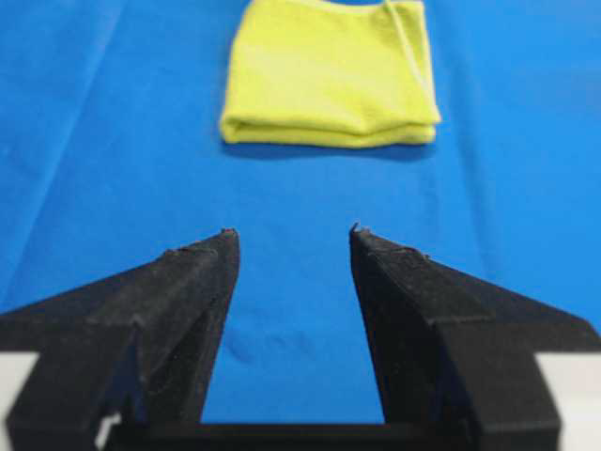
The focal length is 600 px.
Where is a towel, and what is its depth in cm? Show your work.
Position in the image: (331, 74)
Edge pixels: (229, 73), (431, 73)
Size in the image = 431 − 229 = 202 px
True size ≈ 14.6 cm
Distance = focal length × true size / size in the image = 600 × 14.6 / 202 = 43.4 cm
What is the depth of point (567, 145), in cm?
41.1
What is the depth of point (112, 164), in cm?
40.6
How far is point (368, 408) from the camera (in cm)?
31.3
